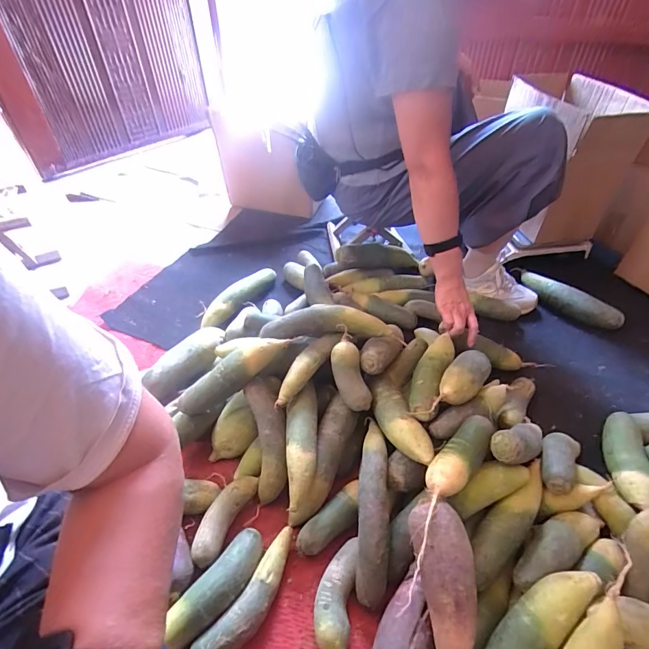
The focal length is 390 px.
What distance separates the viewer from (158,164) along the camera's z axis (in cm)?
165.1

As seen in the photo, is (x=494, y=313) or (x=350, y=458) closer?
(x=350, y=458)

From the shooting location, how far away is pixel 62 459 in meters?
0.224

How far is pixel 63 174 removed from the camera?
1.555 m

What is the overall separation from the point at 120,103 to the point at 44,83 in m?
0.270

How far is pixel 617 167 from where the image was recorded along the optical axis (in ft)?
3.037

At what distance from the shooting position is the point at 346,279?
107.5 centimetres

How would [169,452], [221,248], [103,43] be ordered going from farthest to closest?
[103,43] → [221,248] → [169,452]

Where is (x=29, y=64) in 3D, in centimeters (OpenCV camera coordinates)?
(-104.1, -91.8, 138.3)

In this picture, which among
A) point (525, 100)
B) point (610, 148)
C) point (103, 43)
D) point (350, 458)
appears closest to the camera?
point (350, 458)

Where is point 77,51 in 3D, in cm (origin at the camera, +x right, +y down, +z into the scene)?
(-93.5, -103.4, 148.4)

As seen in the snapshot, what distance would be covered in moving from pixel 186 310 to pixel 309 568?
0.704m

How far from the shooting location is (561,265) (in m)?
1.193

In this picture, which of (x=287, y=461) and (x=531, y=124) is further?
(x=531, y=124)

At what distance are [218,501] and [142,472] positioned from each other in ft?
1.458

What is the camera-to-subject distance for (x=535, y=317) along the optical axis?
3.447 ft

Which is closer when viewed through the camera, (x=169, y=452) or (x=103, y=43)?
(x=169, y=452)

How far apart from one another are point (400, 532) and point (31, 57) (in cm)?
189.1

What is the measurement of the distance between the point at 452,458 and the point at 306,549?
271mm

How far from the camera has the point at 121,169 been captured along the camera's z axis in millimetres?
1632

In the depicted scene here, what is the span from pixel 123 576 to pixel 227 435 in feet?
1.641

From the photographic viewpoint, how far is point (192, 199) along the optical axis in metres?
1.507

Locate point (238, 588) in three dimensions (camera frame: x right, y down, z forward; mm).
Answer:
(-126, 387, 573)
